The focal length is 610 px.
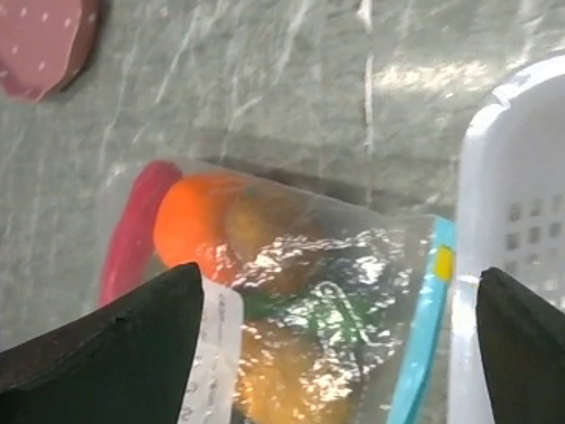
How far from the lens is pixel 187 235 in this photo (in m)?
0.36

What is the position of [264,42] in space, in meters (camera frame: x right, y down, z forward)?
(-0.011, -0.108, 0.392)

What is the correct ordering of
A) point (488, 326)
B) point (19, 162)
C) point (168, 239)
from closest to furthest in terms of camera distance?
point (488, 326) < point (168, 239) < point (19, 162)

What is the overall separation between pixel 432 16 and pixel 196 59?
7.38 inches

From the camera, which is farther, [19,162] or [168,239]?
[19,162]

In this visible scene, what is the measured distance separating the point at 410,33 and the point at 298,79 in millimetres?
83

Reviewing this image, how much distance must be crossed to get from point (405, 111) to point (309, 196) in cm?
7.1

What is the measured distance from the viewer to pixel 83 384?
0.10 meters

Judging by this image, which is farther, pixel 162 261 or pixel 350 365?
pixel 162 261

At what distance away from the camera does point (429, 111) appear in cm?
31.9

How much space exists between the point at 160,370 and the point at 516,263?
135 mm

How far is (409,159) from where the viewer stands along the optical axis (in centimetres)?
33.2

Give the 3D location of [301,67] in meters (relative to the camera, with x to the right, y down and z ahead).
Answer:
(0.012, -0.088, 0.374)

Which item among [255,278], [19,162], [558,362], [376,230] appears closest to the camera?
[558,362]

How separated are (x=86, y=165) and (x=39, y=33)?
0.400 ft

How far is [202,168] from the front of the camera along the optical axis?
38.8cm

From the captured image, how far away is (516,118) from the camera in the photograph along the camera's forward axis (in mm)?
186

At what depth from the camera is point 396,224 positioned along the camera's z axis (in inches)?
11.61

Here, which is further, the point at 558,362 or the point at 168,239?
the point at 168,239

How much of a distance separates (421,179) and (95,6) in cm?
31.0

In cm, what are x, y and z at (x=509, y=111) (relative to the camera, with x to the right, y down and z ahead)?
(7.2, -3.2, 18.6)

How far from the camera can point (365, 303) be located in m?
0.31

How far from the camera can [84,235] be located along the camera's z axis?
0.57 meters
